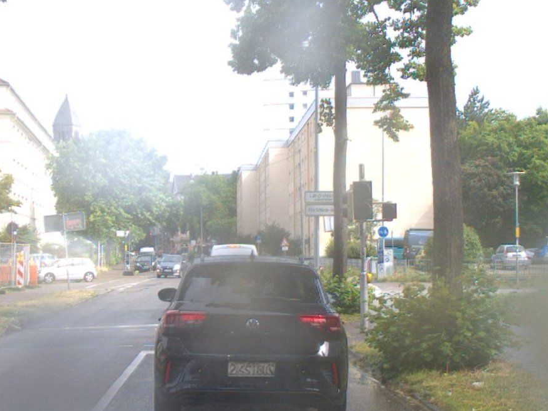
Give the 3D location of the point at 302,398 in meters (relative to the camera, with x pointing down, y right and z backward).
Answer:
(1.56, 0.24, -8.51)

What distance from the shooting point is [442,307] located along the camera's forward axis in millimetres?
13052

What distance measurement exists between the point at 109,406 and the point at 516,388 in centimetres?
435

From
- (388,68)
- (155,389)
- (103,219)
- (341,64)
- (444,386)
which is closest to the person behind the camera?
(155,389)

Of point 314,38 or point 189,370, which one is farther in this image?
point 314,38

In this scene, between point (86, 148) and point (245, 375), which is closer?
point (245, 375)

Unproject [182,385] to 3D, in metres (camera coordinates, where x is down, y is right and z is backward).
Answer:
(1.46, -0.78, -8.55)

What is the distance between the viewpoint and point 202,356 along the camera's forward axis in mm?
8633

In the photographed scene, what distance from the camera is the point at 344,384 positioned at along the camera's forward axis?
8.67m

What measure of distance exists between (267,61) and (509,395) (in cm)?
1818

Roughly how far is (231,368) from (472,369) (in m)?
5.12

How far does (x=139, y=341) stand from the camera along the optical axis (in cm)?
860

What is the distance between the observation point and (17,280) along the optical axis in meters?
44.3

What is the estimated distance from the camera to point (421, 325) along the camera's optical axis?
1314 cm

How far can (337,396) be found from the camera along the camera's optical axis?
8.60m

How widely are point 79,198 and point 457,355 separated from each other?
68588 millimetres

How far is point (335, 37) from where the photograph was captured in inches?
963

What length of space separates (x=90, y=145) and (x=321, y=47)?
55968 millimetres

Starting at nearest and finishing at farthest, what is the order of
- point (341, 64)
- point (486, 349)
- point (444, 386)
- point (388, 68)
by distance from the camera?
point (444, 386), point (486, 349), point (341, 64), point (388, 68)

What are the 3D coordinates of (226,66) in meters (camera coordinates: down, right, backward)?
(-3.52, -1.27, -27.21)

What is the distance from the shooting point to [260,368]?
854cm

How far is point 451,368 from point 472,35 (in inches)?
574

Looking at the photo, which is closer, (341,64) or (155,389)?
(155,389)
